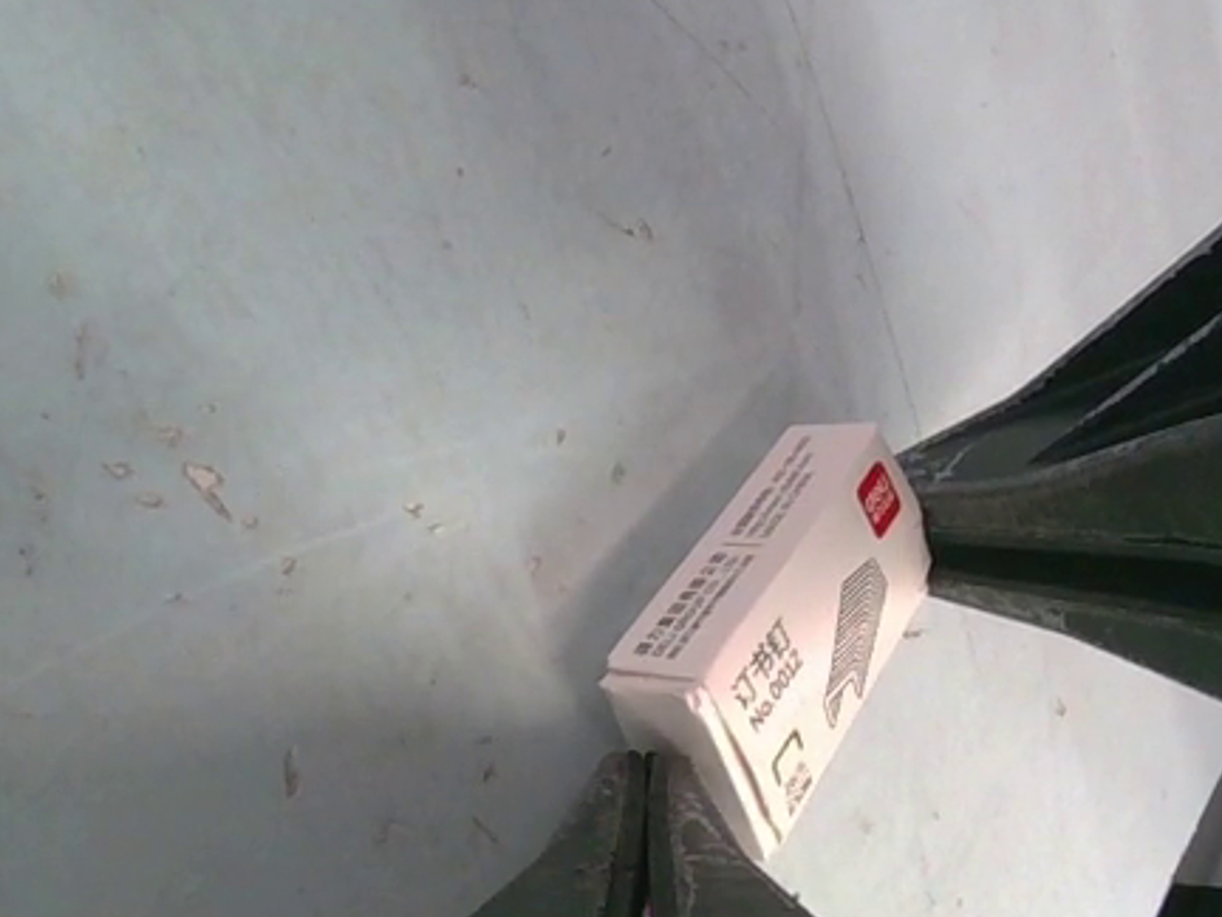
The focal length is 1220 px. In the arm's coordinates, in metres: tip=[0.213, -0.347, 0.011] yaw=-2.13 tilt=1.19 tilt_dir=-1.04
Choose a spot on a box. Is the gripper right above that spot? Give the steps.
Box: at (745, 660)
Where the gripper would land: (607, 779)
Error right in the image ≈ 0.005 m
Error up in the image ≈ 0.013 m
Image right, in the arm's axes = (cos(yaw), sin(yaw)) = (cos(-2.13), sin(-2.13)) = (-0.531, -0.848)
Image up, in the arm's axes = (-sin(yaw), cos(yaw)) = (0.848, -0.531)
Move = error right × image right + error up × image up = 0.005 × (-0.531, -0.848) + 0.013 × (0.848, -0.531) = (0.008, -0.011) m
Target = tip + move = (0.213, -0.347) + (0.008, -0.011) = (0.221, -0.358) m
Distance to move = √(0.008² + (-0.011)²) = 0.014 m
Lined up (within 0.02 m)? 0.014 < 0.02, so yes
